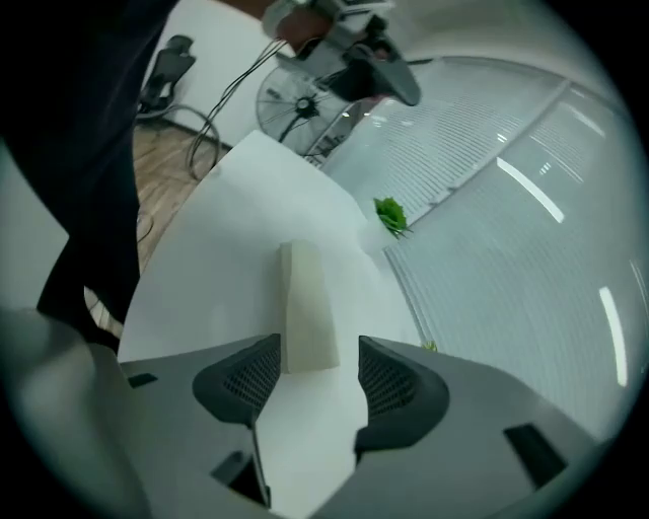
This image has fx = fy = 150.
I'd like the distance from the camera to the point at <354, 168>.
about 97.2 centimetres

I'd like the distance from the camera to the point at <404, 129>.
about 71.3 centimetres

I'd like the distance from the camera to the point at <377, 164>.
about 81.0 centimetres

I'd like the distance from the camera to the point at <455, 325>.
about 35.3 centimetres

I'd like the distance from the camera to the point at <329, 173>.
about 122.0 centimetres

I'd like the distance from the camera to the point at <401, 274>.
about 54.4 centimetres

